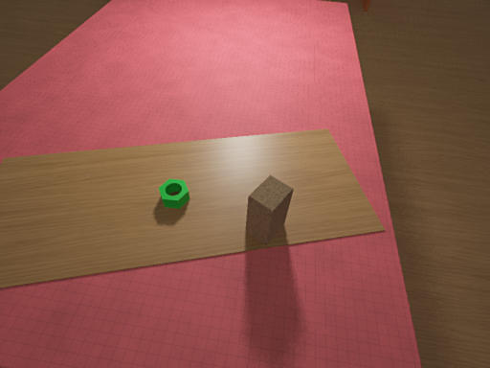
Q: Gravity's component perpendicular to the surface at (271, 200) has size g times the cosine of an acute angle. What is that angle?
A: 0 deg
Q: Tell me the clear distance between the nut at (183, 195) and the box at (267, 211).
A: 98mm
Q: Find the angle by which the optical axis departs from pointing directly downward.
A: 40 deg
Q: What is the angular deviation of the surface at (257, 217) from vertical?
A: 0 deg
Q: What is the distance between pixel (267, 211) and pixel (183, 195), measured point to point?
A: 139mm
